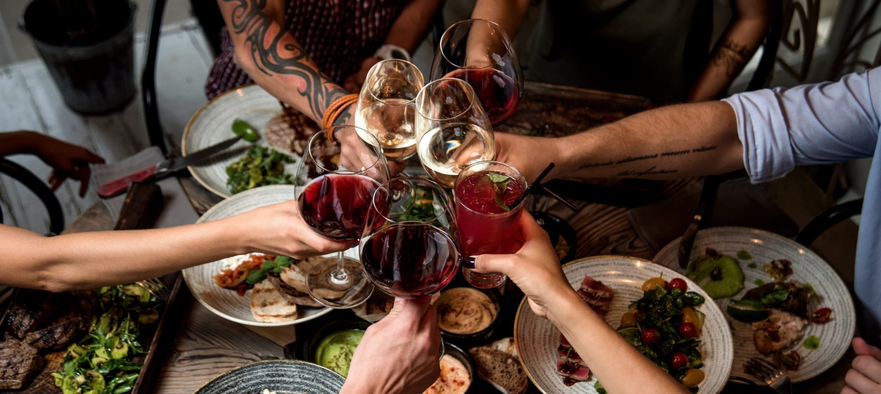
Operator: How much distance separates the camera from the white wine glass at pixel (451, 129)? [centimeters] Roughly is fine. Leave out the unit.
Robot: 89
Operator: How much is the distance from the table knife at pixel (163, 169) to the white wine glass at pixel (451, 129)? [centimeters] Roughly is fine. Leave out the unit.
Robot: 49
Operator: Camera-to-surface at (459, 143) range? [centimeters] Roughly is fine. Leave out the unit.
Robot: 91
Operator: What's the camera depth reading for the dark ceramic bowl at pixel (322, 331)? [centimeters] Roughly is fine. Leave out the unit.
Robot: 93
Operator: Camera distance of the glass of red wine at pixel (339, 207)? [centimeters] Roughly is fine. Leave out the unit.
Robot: 84
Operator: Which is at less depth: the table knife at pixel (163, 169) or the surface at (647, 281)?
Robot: surface at (647, 281)
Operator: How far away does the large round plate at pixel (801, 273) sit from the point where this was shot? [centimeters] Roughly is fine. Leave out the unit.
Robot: 105
